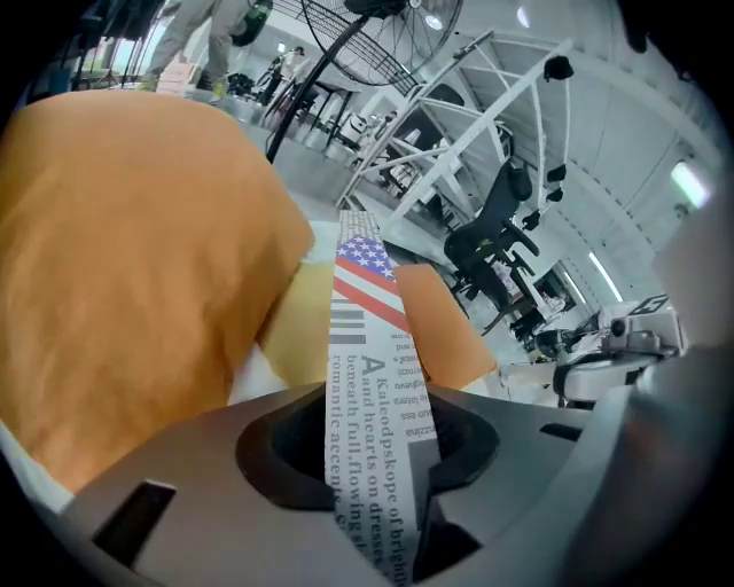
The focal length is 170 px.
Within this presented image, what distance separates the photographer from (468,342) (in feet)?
1.159

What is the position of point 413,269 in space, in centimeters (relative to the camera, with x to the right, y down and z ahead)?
(12.9, -6.8, 47.0)

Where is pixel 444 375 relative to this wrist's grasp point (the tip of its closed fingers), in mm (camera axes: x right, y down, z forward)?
(150, 113, 208)

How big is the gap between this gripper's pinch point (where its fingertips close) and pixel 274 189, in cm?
31.7

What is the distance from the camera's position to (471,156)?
3.389ft

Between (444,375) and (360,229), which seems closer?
(360,229)

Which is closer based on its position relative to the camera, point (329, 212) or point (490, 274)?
point (490, 274)

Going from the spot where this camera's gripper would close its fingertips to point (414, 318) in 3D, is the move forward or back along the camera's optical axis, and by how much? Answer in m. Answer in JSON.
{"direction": "forward", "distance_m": 0.266}

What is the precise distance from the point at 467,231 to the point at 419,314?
833 millimetres

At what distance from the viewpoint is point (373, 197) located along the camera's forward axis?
1.418 metres

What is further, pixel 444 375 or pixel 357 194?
pixel 357 194

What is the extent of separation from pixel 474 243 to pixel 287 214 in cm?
106.0

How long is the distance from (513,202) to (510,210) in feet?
0.198

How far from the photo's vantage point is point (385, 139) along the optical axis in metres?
0.959

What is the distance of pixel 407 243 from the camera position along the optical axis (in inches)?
45.76

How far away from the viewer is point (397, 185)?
1.717 m

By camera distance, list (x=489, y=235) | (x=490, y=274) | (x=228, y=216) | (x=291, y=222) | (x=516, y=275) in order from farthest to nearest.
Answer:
(x=516, y=275), (x=489, y=235), (x=490, y=274), (x=291, y=222), (x=228, y=216)

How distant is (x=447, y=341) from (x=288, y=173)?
4.290 feet

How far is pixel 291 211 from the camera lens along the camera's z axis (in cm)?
30.3

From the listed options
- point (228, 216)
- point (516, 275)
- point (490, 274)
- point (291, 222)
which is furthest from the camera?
point (516, 275)

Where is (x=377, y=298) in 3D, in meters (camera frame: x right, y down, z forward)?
(0.006, 0.002, 0.096)

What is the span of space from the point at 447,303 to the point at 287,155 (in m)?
1.240

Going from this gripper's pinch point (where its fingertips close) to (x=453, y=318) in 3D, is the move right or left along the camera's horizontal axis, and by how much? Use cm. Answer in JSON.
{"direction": "right", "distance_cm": 19.7}

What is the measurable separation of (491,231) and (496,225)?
6.3 cm

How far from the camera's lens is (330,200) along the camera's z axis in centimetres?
126.7

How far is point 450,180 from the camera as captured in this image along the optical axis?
0.796 meters

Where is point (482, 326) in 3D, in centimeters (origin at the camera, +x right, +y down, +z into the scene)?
(132.6, 36.7, 176.5)
